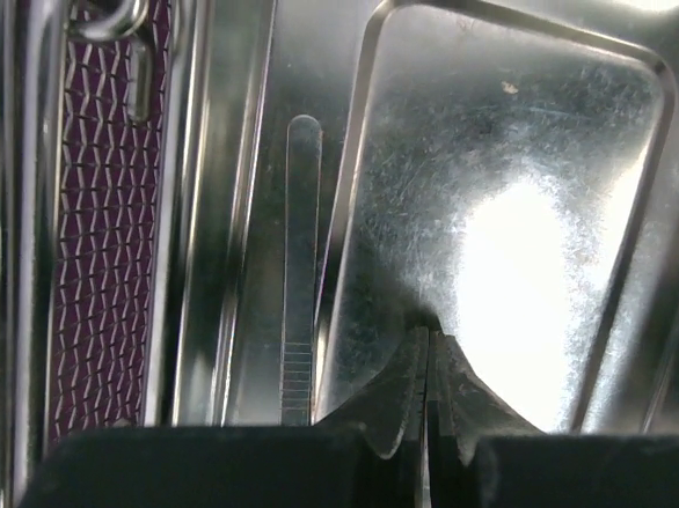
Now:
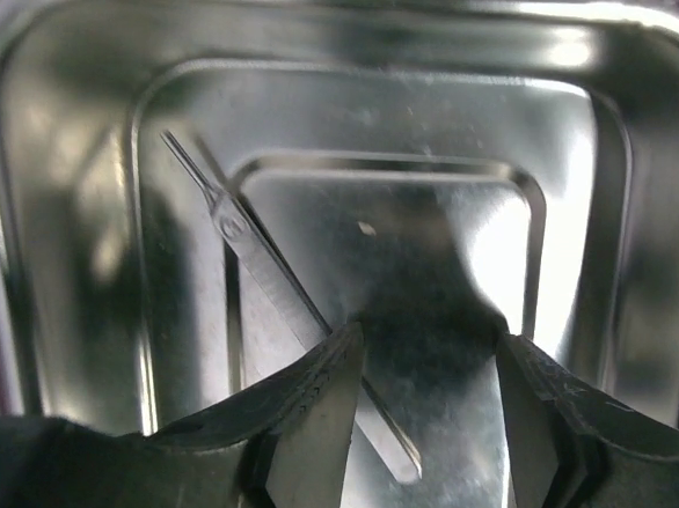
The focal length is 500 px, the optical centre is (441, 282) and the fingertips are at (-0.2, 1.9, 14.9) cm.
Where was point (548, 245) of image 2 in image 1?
[669, 145]
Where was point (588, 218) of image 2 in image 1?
out of view
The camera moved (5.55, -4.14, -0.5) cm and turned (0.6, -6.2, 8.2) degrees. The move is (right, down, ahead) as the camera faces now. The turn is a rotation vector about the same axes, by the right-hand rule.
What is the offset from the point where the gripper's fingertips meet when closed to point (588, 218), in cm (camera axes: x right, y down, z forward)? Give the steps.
In image 1: out of view, so can't triangulate
Depth ≈ 15.2 cm
Right of the camera = (x - centre x) × depth / focal length = (588 - 441) × 15.2 / 500 = 4.5 cm
Down from the camera = (y - centre y) × depth / focal length = (218 - 282) × 15.2 / 500 = -1.9 cm
From the fingertips = (right, down, depth) - fingertips = (4.5, -1.9, 15.2) - (-0.2, 1.9, 14.9) = (4.7, -3.8, 0.3) cm
Between the fingers? no
